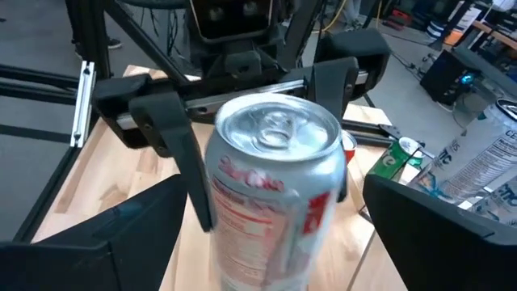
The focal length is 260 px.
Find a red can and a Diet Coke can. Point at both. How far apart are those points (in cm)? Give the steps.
Red can: pixel (349, 141), depth ~ 46.7 cm
Diet Coke can: pixel (275, 157), depth ~ 9.8 cm
Offset across the image ~ 15.7 cm
Depth offset = 46.7 - 9.8 = 36.9 cm
Total distance = sqrt(offset across the image**2 + depth offset**2) = sqrt(15.7**2 + 36.9**2) = 40.1 cm
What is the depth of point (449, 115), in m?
2.797
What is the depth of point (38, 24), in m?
2.166
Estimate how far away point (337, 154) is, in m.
0.108
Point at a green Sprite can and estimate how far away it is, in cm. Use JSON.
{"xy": [402, 149], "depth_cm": 48.8}
